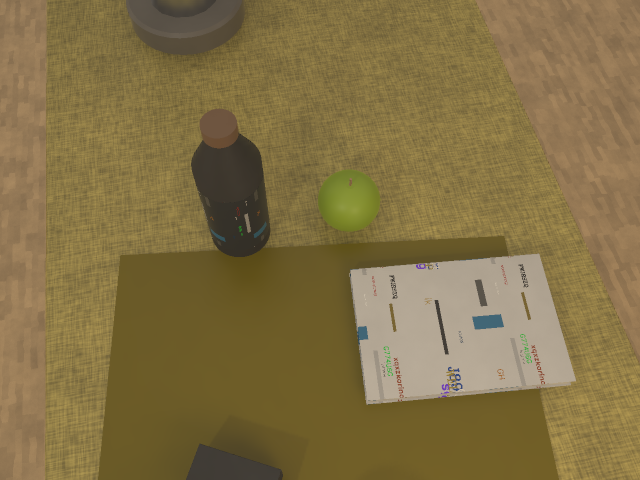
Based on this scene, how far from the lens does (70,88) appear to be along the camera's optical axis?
75.7 cm

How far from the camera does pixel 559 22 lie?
6.032 ft

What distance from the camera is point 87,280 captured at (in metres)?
0.638

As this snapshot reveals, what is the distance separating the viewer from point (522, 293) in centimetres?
61.7

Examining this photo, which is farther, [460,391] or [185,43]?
[185,43]

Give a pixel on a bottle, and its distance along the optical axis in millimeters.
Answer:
(231, 185), 538 millimeters

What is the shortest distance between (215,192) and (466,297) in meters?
0.260

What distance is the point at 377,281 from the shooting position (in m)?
0.622

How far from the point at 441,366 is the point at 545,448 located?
0.371ft

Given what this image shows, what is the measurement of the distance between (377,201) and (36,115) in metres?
1.336

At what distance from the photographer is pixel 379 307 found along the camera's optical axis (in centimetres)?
60.9

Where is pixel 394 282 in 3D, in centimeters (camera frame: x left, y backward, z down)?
(-7.3, -62.1, 4.2)

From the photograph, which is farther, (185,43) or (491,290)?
(185,43)

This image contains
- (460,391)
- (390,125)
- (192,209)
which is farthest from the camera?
(390,125)

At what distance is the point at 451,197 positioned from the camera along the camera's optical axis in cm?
68.7

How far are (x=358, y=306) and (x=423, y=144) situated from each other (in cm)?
22.0

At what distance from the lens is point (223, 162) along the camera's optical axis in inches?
20.67

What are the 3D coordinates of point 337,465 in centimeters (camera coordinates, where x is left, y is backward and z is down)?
(-1.5, -55.3, 19.6)
